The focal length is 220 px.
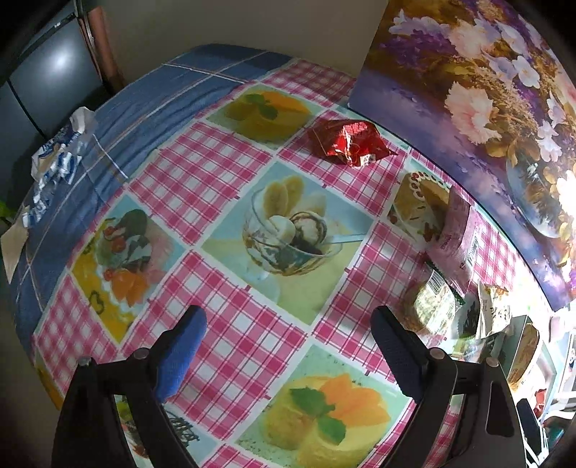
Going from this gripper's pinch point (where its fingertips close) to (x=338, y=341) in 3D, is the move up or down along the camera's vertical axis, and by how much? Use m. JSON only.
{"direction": "down", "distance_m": 0.040}

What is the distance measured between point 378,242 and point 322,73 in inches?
12.29

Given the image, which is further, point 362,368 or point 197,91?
point 197,91

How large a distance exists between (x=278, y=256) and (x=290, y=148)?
12.2cm

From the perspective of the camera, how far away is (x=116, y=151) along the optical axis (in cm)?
21.6

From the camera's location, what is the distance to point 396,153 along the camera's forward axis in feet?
0.761

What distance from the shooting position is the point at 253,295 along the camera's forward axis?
171mm

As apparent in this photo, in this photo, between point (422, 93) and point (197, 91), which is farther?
point (197, 91)

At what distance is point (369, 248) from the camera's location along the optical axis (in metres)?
0.190

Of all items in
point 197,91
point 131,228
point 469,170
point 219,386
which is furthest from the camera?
point 197,91

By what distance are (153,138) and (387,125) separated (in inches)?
12.24

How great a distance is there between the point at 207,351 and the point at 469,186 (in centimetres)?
36.2

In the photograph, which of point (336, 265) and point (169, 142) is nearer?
point (336, 265)

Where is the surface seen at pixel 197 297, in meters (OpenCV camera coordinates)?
(-0.073, 0.041, 0.167)

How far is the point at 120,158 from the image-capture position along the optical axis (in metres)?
0.212

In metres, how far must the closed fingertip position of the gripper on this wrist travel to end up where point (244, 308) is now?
0.051

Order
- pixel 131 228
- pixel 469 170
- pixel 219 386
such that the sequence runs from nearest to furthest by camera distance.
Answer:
pixel 219 386
pixel 131 228
pixel 469 170

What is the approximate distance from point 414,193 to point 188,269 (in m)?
0.246

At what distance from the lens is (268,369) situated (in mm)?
152

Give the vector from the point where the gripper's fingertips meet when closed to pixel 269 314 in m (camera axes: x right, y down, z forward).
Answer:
(-0.013, 0.018, 0.036)

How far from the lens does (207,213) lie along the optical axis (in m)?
0.192

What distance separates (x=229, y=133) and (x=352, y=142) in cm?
13.9

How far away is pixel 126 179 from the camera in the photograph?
20.1 centimetres

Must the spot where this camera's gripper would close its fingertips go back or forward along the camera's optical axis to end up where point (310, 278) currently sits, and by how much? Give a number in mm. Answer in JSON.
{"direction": "forward", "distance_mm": 48}

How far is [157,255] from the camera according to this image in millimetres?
176

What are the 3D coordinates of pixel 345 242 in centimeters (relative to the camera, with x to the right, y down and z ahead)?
(5.1, -0.4, 19.0)

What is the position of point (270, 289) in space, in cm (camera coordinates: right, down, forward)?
(-1.3, 3.3, 17.3)
